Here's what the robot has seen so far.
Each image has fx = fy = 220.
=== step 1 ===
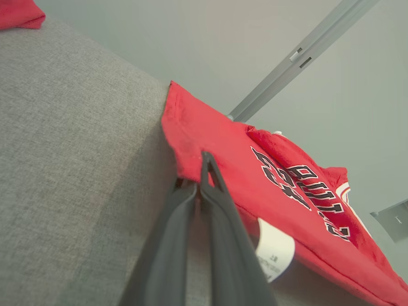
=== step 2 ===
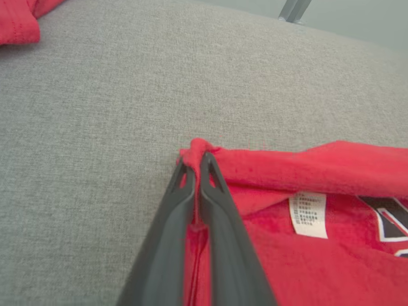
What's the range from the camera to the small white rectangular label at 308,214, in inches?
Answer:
Along the camera's viewing axis, the small white rectangular label at 308,214 is 6.1 inches out.
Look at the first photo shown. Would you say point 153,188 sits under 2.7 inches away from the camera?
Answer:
nope
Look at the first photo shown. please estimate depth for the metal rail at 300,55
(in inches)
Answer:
Along the camera's viewing axis, the metal rail at 300,55 is 22.8 inches out.
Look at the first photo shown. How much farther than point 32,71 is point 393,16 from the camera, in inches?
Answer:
Relative to the camera, point 393,16 is deeper than point 32,71 by 14.4 inches.
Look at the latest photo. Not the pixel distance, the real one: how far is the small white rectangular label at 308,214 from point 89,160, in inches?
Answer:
The real-world distance between the small white rectangular label at 308,214 and point 89,160 is approximately 5.9 inches.
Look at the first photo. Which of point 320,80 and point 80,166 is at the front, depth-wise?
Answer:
Of point 320,80 and point 80,166, nearest the camera position is point 80,166.
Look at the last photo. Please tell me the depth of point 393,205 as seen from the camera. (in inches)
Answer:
From where the picture was taken, point 393,205 is about 7.0 inches away.
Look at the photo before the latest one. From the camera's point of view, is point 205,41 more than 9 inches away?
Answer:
yep
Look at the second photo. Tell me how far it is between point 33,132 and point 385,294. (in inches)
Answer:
The vector from point 33,132 to point 385,294 has a length of 9.6 inches.
